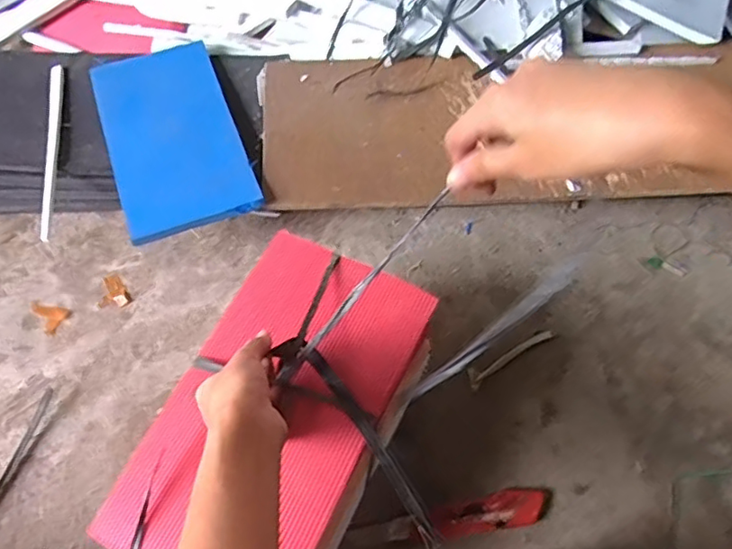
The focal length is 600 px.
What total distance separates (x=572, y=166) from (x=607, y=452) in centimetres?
42.7

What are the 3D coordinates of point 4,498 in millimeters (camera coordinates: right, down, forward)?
(-361, 223, 553)

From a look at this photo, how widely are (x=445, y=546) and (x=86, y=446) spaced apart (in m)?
0.373

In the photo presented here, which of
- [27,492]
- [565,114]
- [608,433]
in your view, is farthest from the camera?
[608,433]

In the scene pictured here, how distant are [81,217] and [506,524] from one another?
23.44 inches

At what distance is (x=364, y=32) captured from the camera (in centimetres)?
77.0

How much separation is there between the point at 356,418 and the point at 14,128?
565 mm

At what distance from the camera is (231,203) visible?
0.640 metres

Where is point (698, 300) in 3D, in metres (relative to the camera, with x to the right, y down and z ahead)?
(0.358, 0.030, 0.692)

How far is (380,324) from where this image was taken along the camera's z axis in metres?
0.490

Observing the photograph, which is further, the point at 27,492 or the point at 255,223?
the point at 255,223

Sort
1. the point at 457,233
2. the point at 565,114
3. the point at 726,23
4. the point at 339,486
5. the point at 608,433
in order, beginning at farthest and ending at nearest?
the point at 726,23 > the point at 457,233 > the point at 608,433 > the point at 339,486 > the point at 565,114

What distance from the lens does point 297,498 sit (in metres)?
0.420

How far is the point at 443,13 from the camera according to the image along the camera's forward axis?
778 mm

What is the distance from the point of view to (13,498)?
0.552m

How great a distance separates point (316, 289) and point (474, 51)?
0.416 m

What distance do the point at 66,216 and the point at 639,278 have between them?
68.4cm

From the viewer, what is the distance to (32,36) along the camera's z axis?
2.756 ft

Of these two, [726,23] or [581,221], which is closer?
[581,221]

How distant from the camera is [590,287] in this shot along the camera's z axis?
726 mm

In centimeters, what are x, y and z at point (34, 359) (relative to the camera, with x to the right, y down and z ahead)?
(-36.7, 9.3, 62.2)

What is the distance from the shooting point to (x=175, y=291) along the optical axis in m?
0.676

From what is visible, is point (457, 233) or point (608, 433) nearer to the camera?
point (608, 433)
